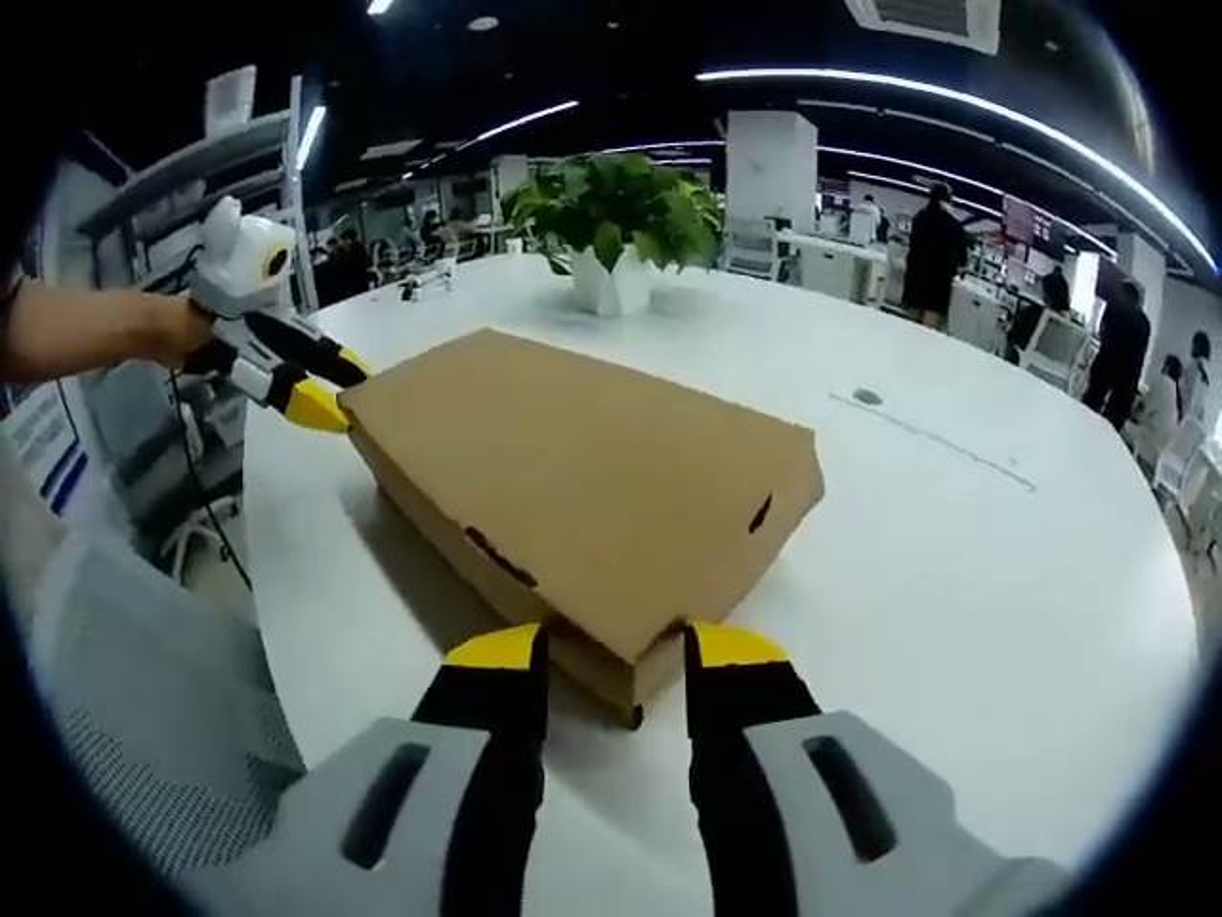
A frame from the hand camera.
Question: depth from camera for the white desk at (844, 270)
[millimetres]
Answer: 2407 millimetres

